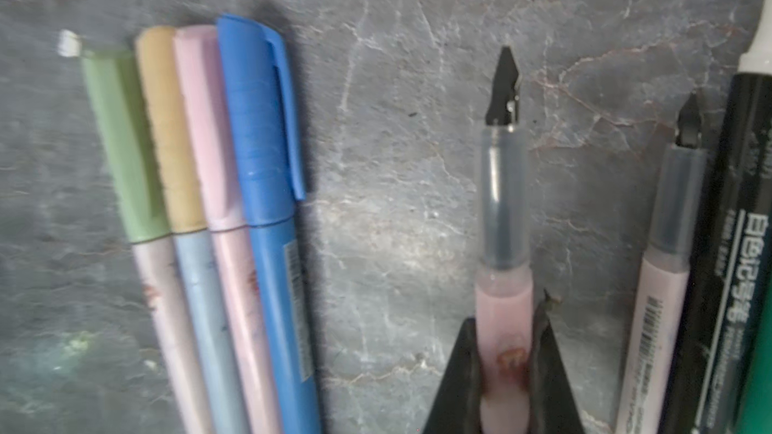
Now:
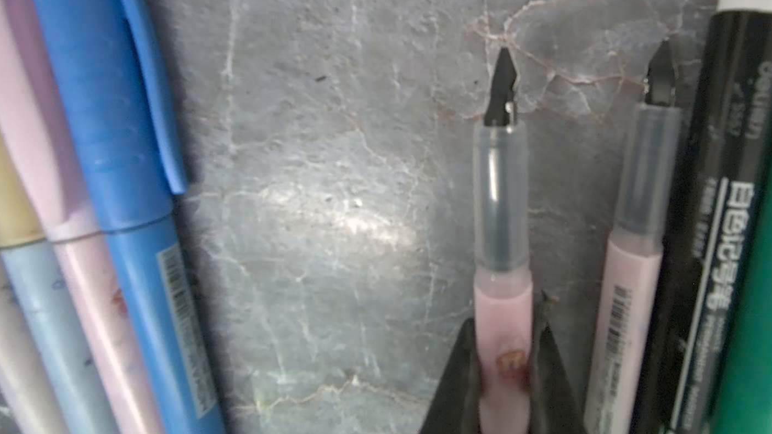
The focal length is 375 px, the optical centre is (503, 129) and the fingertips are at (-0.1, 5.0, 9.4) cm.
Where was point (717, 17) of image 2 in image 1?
[737, 76]
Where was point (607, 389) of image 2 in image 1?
[639, 387]
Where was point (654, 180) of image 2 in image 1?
[682, 208]
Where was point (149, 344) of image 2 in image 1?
[271, 317]
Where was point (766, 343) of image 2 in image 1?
out of view
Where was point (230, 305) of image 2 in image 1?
[328, 292]
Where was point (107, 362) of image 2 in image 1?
[239, 330]
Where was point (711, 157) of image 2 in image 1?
[731, 191]
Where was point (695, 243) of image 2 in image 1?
[717, 264]
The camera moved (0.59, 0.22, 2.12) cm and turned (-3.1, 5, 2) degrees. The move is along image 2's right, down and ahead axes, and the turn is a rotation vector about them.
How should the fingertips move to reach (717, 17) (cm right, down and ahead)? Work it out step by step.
Same point in image 1: (737, 76)
Lens distortion: small, but non-square pixels can throw off triangulation
Depth ~ 7.7 cm
Right of the camera = (x - centre x) * depth / focal length = (717 - 503) * 7.7 / 375 = 4.4 cm
Down from the camera = (y - centre y) * depth / focal length = (17 - 129) * 7.7 / 375 = -2.3 cm
From the fingertips = (right, down, depth) - fingertips = (4.4, -2.3, 7.7) - (-0.1, 5.0, 9.4) = (4.5, -7.3, -1.7) cm
Between the fingers? no
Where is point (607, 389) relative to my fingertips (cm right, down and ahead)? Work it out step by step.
Same point in image 1: (639, 387)
Lens distortion: small
Corrected for the turn = (639, 387) rotated by (3.1, -5, -2) degrees = (607, 348)
Parallax in y = 348 - 389 = -41 px
Pixels from centre = 348 - 129 = 219 px
Depth = (focal length * move down - pixels from centre * move ahead) / parallax = (375 * 0.22 - 219 * 2.12) / (-41) = (82.5 - 464.28) / (-41) = -381.78 / (-41) = 9.3 cm
Right of the camera ~ 2.6 cm
Down from the camera ~ 6.1 cm
From the fingertips = (right, down, depth) - fingertips = (2.6, 6.1, 9.3) - (-0.1, 5.0, 9.4) = (2.7, 1.1, -0.1) cm
Between the fingers? maybe
